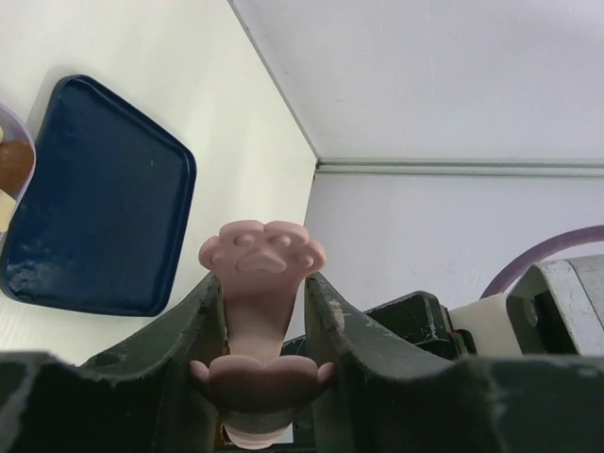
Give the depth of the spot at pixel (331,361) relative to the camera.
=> Roughly 92 millimetres
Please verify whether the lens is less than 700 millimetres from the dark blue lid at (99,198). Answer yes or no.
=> Yes
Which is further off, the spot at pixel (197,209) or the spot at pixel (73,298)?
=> The spot at pixel (197,209)
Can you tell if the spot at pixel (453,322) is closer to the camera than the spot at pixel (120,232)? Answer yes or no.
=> Yes
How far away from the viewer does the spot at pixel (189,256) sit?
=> Roughly 473 millimetres
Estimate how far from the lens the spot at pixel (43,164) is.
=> Roughly 292 millimetres
